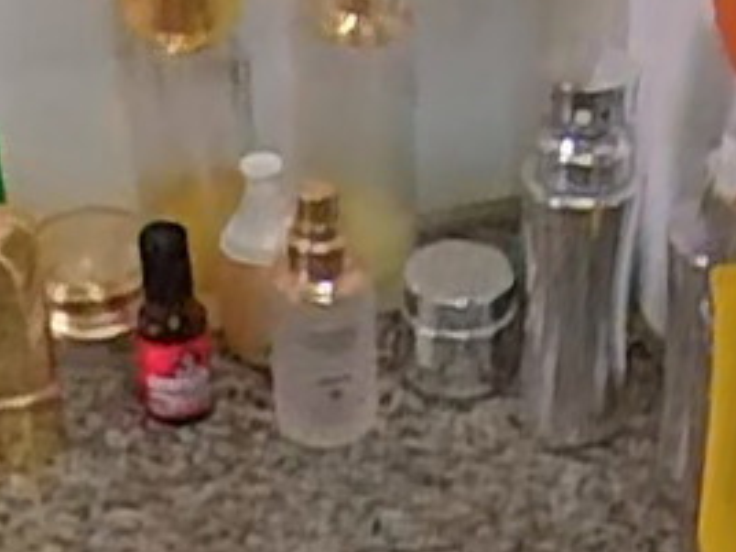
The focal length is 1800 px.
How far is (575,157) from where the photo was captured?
25.87 inches

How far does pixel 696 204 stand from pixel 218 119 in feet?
0.644

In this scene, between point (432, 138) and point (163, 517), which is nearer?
point (163, 517)

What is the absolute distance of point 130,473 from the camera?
72.2 cm

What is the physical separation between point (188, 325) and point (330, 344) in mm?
65

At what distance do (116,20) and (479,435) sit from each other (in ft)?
0.743

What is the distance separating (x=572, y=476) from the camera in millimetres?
722

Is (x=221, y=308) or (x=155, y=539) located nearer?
(x=155, y=539)

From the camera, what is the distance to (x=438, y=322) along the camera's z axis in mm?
750

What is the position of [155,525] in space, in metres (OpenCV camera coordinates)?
(-0.082, 0.097, 0.698)

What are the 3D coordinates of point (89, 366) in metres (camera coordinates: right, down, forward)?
(-0.118, 0.038, 0.759)

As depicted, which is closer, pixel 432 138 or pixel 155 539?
pixel 155 539

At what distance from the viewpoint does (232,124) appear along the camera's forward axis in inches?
28.55

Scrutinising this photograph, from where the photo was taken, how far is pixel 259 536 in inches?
27.17

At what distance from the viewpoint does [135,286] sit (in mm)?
759

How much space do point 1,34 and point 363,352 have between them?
0.217m

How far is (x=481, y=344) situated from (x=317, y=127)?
4.88 inches

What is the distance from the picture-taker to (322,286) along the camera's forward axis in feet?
2.287

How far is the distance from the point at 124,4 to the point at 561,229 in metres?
0.226

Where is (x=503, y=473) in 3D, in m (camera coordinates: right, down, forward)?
(0.055, 0.080, 0.728)

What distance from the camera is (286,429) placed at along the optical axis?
2.416 feet
